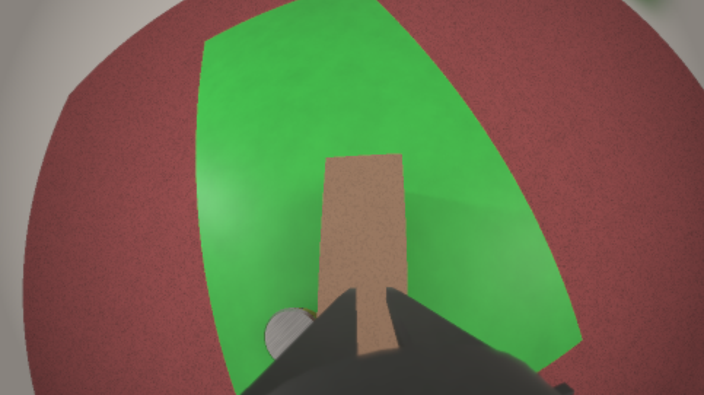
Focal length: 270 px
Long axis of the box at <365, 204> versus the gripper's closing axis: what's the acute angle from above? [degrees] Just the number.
89
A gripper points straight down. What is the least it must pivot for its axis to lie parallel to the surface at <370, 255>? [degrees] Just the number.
90
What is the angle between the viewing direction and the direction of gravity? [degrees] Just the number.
23
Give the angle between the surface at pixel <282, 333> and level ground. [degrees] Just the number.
0
